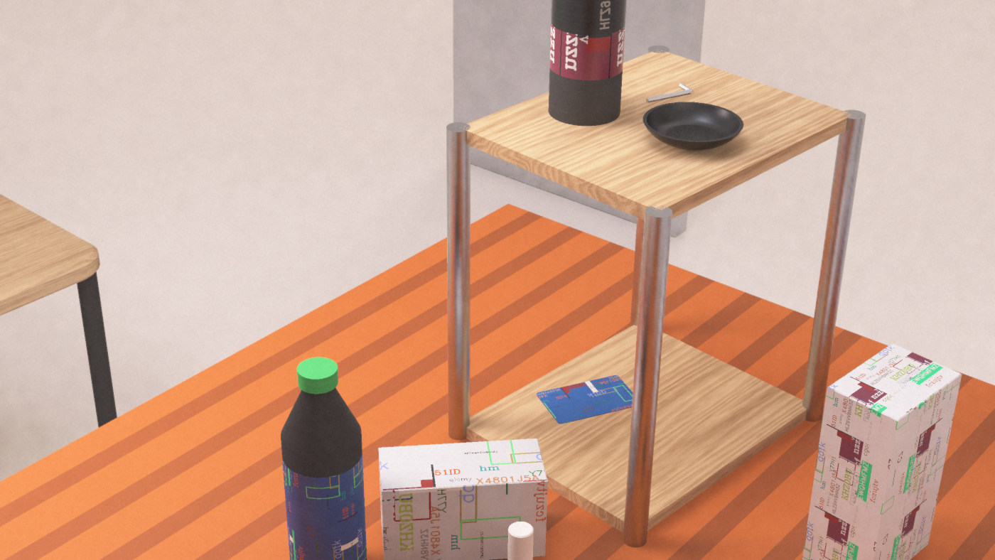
distance from the box seen at [880, 458] to the bowl seen at [692, 125]? Report lengths in meters.
~0.30 metres.

is the spot at [325, 167] closer than 1.4 metres to the camera
Yes or no?
No.

Distance of the spot at [900, 435] from the lens? Report lengths in meters.
~1.10 metres.

Distance of the box seen at [880, 458] from the lens? Report lengths in meters.
~1.11 metres.

